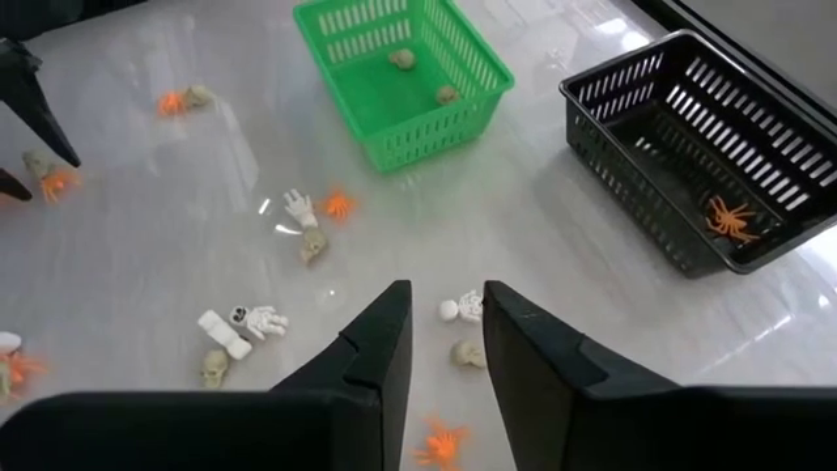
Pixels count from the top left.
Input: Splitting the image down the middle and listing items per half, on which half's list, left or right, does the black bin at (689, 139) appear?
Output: right
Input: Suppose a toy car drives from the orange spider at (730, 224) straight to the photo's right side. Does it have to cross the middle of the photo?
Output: no
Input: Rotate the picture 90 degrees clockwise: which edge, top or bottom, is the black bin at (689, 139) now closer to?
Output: bottom
